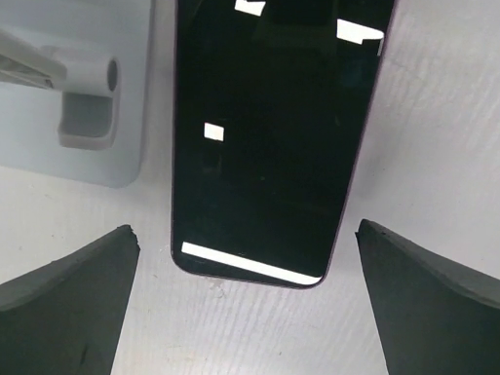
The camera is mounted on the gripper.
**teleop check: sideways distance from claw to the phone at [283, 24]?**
12 millimeters right.

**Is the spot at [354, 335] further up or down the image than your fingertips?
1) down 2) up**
1

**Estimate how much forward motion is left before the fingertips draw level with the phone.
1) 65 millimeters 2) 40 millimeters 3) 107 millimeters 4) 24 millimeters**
2

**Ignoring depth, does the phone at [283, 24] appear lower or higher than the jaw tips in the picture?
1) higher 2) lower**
1

